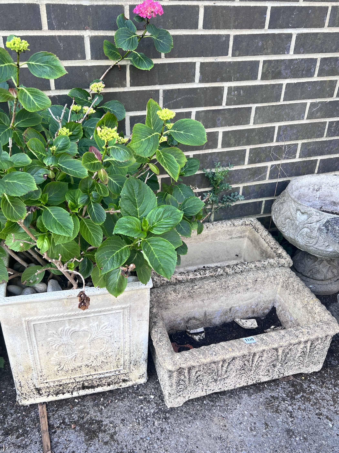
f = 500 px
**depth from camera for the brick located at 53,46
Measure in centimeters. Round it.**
I'd say 136 cm.

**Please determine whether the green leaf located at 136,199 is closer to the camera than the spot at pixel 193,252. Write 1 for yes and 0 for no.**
1

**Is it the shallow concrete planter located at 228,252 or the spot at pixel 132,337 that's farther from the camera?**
I think the shallow concrete planter located at 228,252.

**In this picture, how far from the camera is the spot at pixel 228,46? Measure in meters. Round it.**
Depth: 1.52 m.

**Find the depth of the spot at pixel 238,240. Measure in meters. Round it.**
Around 1.80 m.

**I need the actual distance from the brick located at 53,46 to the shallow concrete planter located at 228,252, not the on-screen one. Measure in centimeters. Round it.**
It comes to 90 cm.

